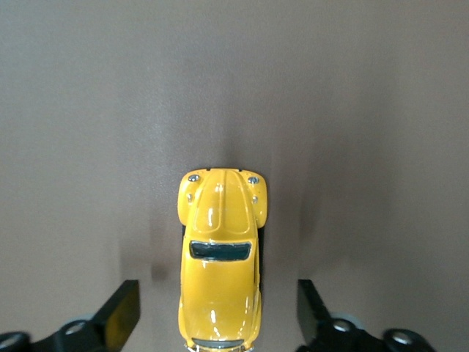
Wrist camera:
1. How far off is the yellow beetle car at 222,202 from whoever took this picture in inches?
5.4
2. Which horizontal and vertical shift centers the end effector on the yellow beetle car at 222,202 in inches?
right by 0.1, then up by 2.1
